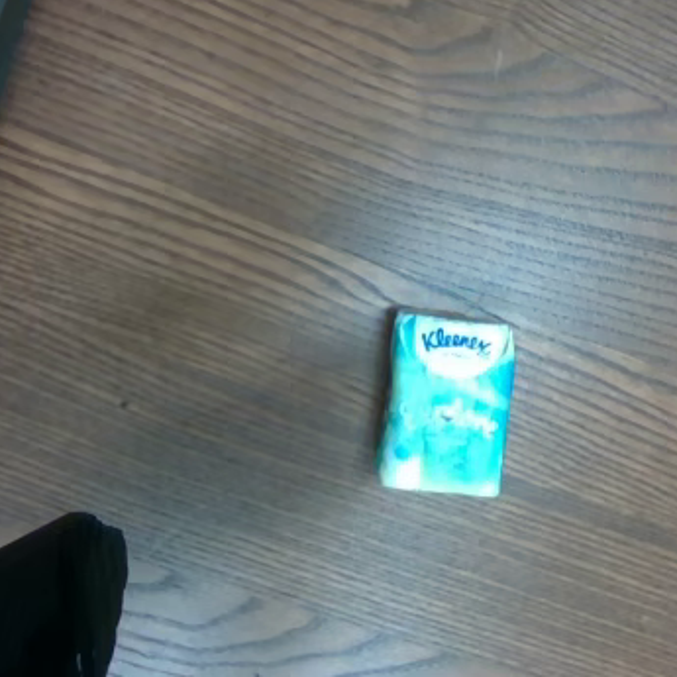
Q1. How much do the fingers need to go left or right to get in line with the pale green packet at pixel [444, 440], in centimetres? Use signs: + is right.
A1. +1.1

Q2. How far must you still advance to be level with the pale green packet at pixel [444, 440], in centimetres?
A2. 14.9

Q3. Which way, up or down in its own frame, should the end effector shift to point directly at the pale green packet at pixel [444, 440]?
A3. down

